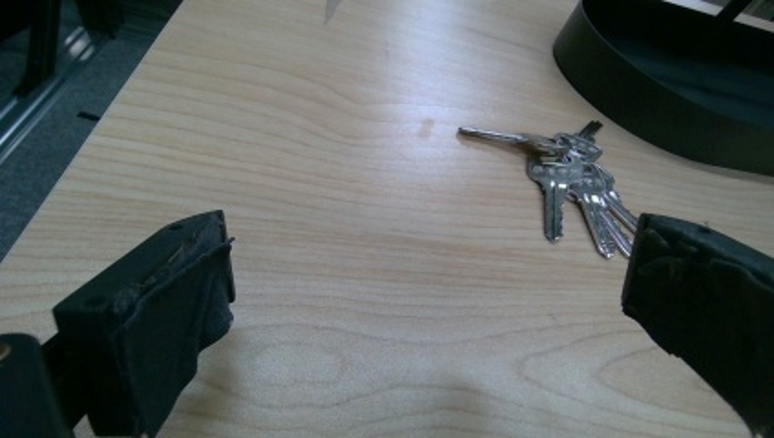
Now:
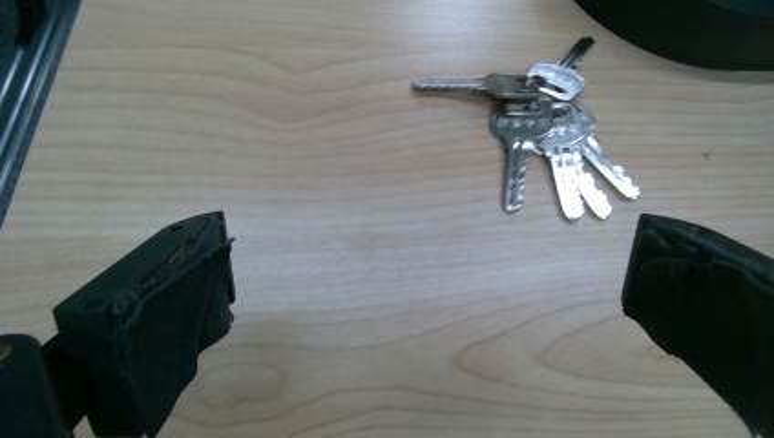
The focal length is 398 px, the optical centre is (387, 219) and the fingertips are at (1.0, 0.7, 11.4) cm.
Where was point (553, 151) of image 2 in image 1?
[583, 197]
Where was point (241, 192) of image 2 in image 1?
[305, 186]
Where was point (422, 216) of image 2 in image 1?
[474, 233]
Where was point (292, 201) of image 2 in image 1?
[354, 202]
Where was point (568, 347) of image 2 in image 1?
[623, 369]
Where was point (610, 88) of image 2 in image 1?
[620, 161]
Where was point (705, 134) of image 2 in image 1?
[702, 207]
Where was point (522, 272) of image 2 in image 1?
[571, 295]
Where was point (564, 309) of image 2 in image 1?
[613, 333]
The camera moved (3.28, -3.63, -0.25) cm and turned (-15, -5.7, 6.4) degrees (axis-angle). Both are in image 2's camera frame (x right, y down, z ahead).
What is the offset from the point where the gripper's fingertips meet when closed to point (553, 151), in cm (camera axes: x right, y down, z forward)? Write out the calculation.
Same point in image 1: (583, 197)
Lens distortion: small
Without the rotation = (583, 197) rotated by (15, 5.7, -6.4) degrees = (639, 56)
Disparity in y = 56 - 151 = -95 px
Pixels from centre = 56 - 219 = -163 px
Depth = (focal length * move down - pixels from centre * move ahead) / disparity = (398 * (-3.63) - (-163) * (-0.25)) / (-95) = (-1444.74 - 40.75) / (-95) = -1485.49 / (-95) = 15.6 cm
Right of the camera = (x - centre x) * depth / focal length = (553 - 387) * 15.6 / 398 = 6.5 cm
Down from the camera = (y - centre y) * depth / focal length = (151 - 219) * 15.6 / 398 = -2.7 cm
From the fingertips = (right, down, depth) - fingertips = (6.5, -2.7, 15.6) - (1.0, 0.7, 11.4) = (5.5, -3.4, 4.2) cm
Would the fingertips close on that exact spot? no
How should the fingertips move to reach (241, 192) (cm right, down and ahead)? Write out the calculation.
Same point in image 1: (305, 186)
Lens distortion: small
Without the rotation = (305, 186) rotated by (15, 5.7, -6.4) degrees = (333, 86)
Disparity in y = 86 - 192 = -106 px
Pixels from centre = 86 - 219 = -133 px
Depth = (focal length * move down - pixels from centre * move ahead) / disparity = (398 * (-3.63) - (-133) * (-0.25)) / (-106) = (-1444.74 - 33.25) / (-106) = -1477.99 / (-106) = 13.9 cm
Right of the camera = (x - centre x) * depth / focal length = (241 - 387) * 13.9 / 398 = -5.1 cm
Down from the camera = (y - centre y) * depth / focal length = (192 - 219) * 13.9 / 398 = -0.9 cm
From the fingertips = (right, down, depth) - fingertips = (-5.1, -0.9, 13.9) - (1.0, 0.7, 11.4) = (-6.1, -1.6, 2.5) cm
Would the fingertips close on that exact spot? no
